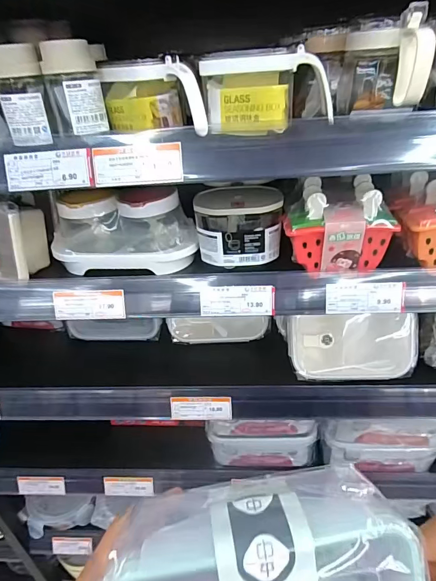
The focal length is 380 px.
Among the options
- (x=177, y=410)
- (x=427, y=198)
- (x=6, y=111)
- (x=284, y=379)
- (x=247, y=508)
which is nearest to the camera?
(x=247, y=508)

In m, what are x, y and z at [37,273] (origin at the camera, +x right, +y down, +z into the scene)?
(-0.260, -0.024, 0.545)

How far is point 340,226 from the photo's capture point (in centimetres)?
44.2

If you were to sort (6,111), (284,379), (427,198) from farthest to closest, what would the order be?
(284,379) > (427,198) > (6,111)

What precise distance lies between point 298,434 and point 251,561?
516mm

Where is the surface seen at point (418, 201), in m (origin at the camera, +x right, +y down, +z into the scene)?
(0.248, -0.111, 0.468)

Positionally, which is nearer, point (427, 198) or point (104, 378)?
point (427, 198)

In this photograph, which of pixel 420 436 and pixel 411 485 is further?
pixel 411 485

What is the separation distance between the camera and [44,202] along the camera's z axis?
61.8cm

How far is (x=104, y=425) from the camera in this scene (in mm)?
821

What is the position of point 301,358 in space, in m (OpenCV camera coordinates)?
(0.133, 0.108, 0.598)

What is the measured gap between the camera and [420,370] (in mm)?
583

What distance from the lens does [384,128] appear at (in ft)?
1.456

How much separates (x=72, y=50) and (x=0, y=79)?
0.083 metres

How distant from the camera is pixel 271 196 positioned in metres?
0.501

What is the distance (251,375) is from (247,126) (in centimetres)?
46.7

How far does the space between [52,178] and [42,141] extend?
47 millimetres

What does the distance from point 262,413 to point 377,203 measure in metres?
0.355

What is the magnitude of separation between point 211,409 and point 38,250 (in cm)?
35.2

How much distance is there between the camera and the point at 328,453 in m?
0.706

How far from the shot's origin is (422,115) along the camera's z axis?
16.35 inches

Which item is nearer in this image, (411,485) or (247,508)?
(247,508)

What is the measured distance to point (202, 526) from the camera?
0.690 feet
